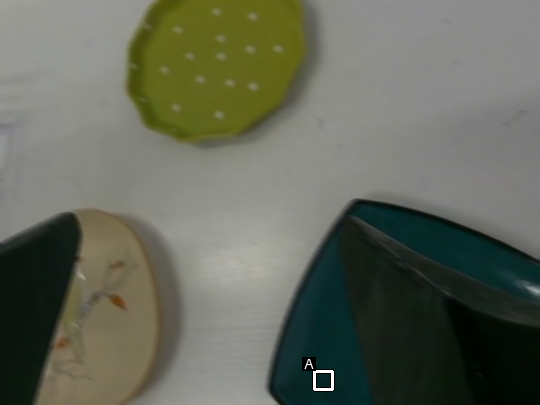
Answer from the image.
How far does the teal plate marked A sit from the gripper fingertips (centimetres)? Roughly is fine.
25 cm
